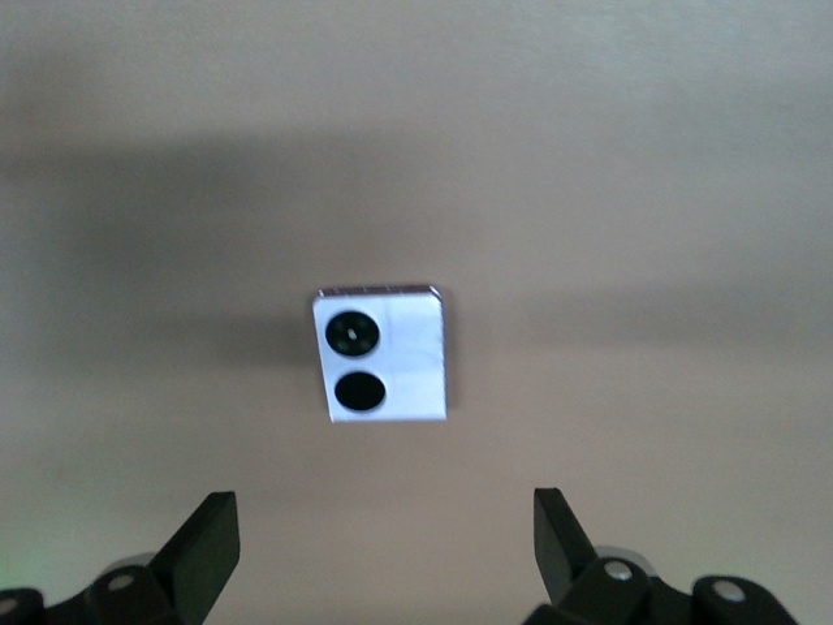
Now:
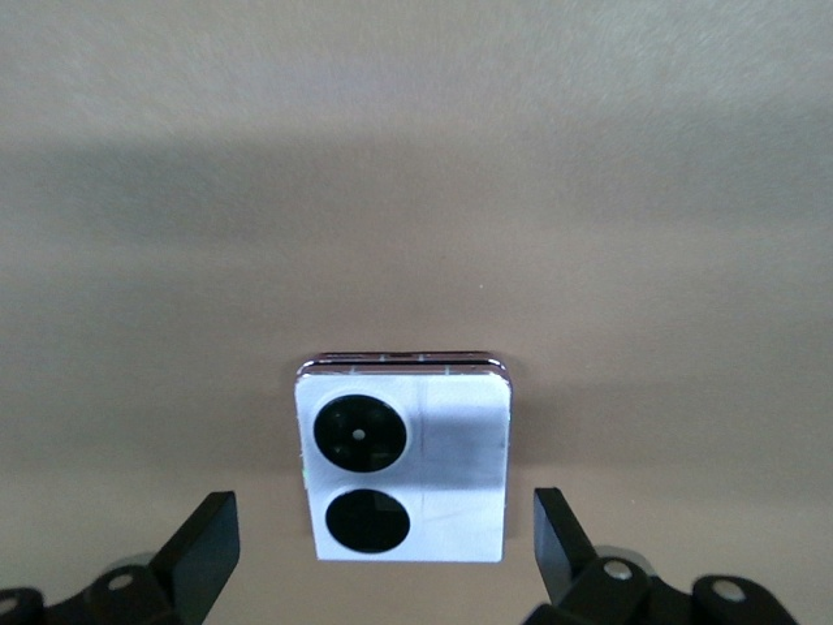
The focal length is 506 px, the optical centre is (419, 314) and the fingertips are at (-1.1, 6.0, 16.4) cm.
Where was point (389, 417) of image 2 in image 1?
[369, 324]
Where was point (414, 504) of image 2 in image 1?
[388, 379]
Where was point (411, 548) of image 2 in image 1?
[388, 409]
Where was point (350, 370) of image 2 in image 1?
[345, 296]
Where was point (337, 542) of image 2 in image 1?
[342, 406]
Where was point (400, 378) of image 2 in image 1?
[375, 300]
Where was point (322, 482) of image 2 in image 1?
[331, 366]
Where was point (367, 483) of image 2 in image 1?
[359, 367]
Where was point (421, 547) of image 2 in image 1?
[393, 408]
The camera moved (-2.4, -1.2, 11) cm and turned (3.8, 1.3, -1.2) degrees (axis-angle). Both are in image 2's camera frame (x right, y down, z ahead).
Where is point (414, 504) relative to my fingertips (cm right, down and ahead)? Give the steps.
In image 1: (388, 379)
Lens distortion: small
With the camera's turn undone = (388, 379) rotated by (-3.8, -1.3, 1.2) degrees = (374, 413)
Disparity in y = 413 − 504 = -91 px
Pixels from centre = 413 − 314 = 99 px
Depth = (focal length × move down − pixels from centre × move ahead) / disparity = (506 × (-1.2) − 99 × 11) / (-91) = (-607.2 − 1089) / (-91) = -1696.2 / (-91) = 18.6 cm
Right of the camera = (x − centre x) × depth / focal length = (414 − 419) × 18.6 / 506 = -0.2 cm
Down from the camera = (y − centre y) × depth / focal length = (504 − 314) × 18.6 / 506 = 7.0 cm
Offset = (right, down, depth) − fingertips = (-0.2, 7.0, 18.6) − (-1.1, 6.0, 16.4) = (0.9, 1.0, 2.2) cm
Between the fingers? no
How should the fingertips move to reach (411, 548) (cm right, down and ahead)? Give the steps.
In image 1: (388, 409)
Lens distortion: small
With the camera's turn undone = (388, 409) rotated by (-3.8, -1.3, 1.2) degrees = (374, 444)
Disparity in y = 444 − 548 = -104 px
Pixels from centre = 444 − 314 = 130 px
Depth = (focal length × move down − pixels from centre × move ahead) / disparity = (506 × (-1.2) − 130 × 11) / (-104) = (-607.2 − 1430) / (-104) = -2037.2 / (-104) = 19.6 cm
Right of the camera = (x − centre x) × depth / focal length = (411 − 419) × 19.6 / 506 = -0.3 cm
Down from the camera = (y − centre y) × depth / focal length = (548 − 314) × 19.6 / 506 = 9.1 cm
Offset = (right, down, depth) − fingertips = (-0.3, 9.1, 19.6) − (-1.1, 6.0, 16.4) = (0.8, 3.1, 3.2) cm
Between the fingers? no
